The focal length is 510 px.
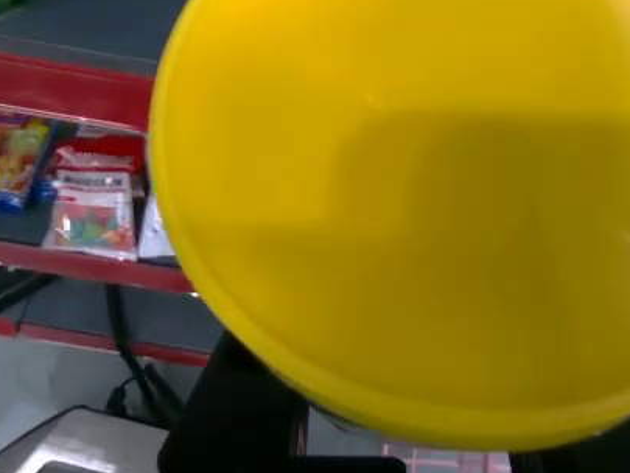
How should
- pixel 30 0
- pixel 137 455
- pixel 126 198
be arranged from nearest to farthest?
1. pixel 30 0
2. pixel 126 198
3. pixel 137 455

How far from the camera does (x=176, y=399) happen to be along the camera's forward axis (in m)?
1.075

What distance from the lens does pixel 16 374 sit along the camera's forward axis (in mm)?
1109

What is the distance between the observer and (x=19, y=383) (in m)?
1.104

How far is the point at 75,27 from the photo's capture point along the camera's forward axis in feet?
1.091

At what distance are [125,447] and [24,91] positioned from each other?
802 millimetres

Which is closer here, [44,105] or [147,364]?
[44,105]

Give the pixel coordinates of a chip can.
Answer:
(464,190)

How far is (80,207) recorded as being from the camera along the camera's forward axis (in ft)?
2.346

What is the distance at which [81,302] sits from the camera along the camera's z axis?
1092 millimetres

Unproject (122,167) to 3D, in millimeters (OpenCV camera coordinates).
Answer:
(-259, -91, 710)

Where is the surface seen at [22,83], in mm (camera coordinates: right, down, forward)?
(-182, -95, 334)

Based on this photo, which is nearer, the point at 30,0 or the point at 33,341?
the point at 30,0

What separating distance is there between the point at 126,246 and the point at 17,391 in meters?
0.611

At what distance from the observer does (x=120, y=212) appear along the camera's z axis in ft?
2.328

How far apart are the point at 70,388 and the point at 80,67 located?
0.952 m

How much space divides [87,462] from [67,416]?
134 millimetres

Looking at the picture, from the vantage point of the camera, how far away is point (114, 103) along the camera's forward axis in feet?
1.076
